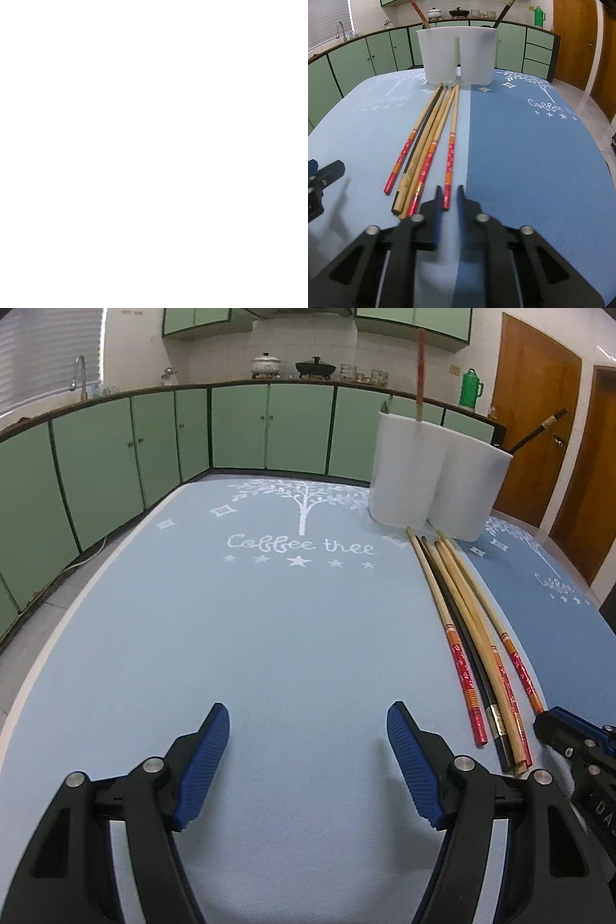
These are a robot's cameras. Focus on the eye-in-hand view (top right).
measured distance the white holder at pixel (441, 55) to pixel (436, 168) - 22.1 centimeters
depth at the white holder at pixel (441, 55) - 23.0 centimeters
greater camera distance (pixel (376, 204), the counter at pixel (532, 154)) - The counter at pixel (532, 154)
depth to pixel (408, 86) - 27.8 centimeters
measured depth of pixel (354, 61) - 94.2 centimeters
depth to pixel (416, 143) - 16.0 centimeters
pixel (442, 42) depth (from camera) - 20.8 centimeters
